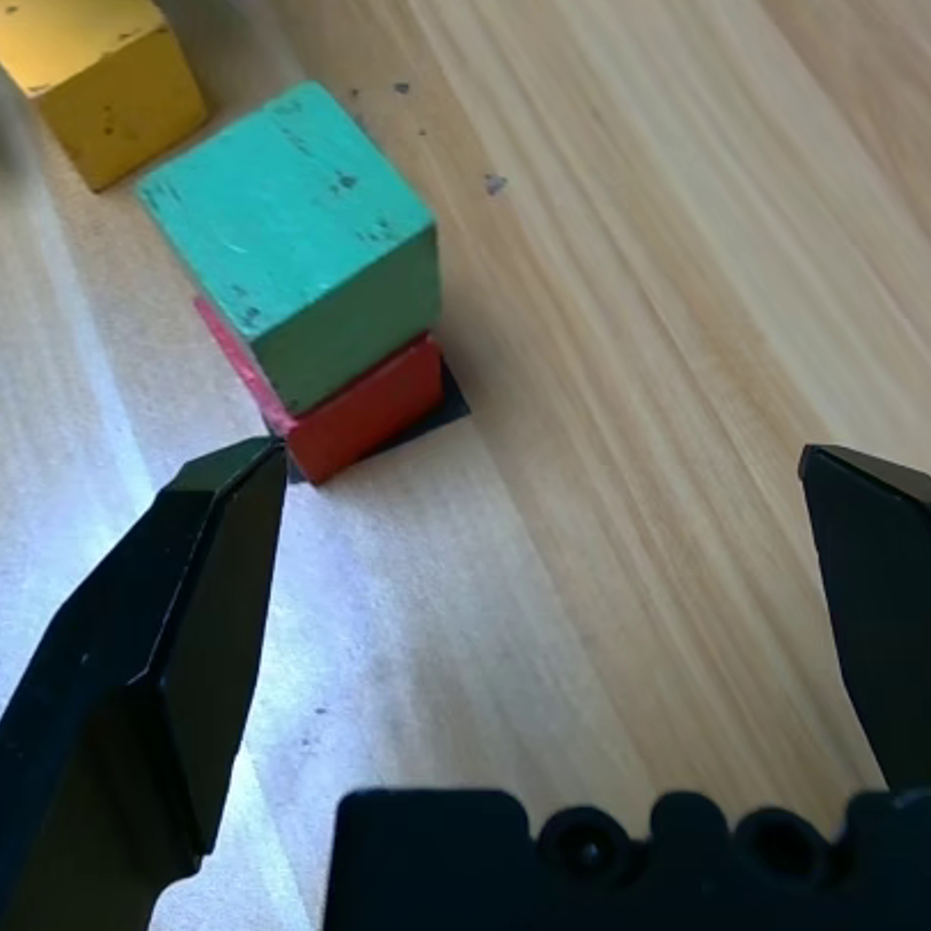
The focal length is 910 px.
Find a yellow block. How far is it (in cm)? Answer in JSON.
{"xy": [72, 26], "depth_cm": 23.1}
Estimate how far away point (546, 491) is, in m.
0.223
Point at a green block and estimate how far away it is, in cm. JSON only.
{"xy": [301, 232], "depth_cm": 16.1}
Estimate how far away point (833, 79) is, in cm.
26.7
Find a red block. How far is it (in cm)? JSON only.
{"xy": [397, 393], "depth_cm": 21.0}
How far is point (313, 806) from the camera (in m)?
0.197
